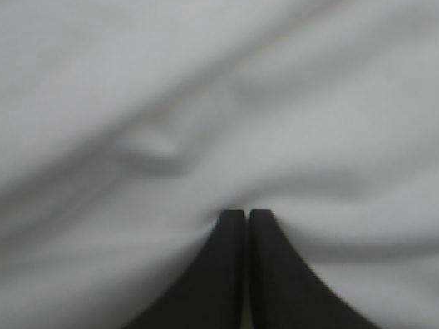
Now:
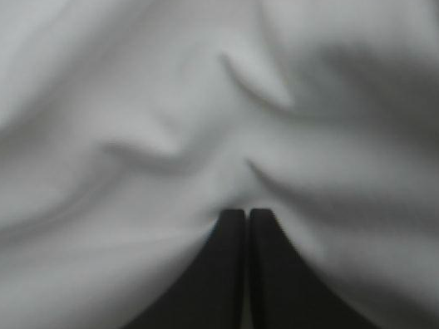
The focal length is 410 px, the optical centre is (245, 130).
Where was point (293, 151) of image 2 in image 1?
[286, 156]
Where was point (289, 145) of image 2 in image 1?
[282, 150]
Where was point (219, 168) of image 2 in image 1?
[213, 173]
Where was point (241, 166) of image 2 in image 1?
[234, 171]
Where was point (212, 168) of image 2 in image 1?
[205, 173]
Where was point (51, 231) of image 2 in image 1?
[44, 237]
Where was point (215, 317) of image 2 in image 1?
on the gripper
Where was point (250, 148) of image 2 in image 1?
[243, 153]
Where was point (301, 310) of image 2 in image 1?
on the gripper
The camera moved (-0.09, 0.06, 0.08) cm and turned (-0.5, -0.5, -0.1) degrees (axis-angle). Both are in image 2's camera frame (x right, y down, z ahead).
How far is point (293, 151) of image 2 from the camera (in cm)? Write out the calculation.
Same point in image 1: (286, 156)
Lens distortion: small
Without the rotation = (286, 156) rotated by (0.5, 0.5, 0.1) degrees = (290, 153)
Parallax in x = 290 − 293 = -3 px, too small to triangulate
Depth by eye ≈ 12.1 cm
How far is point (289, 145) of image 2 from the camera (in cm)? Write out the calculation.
Same point in image 1: (282, 150)
Lens distortion: small
Without the rotation = (282, 150) rotated by (0.5, 0.5, 0.1) degrees = (286, 146)
Parallax in x = 286 − 289 = -3 px, too small to triangulate
Depth by eye ≈ 12.2 cm
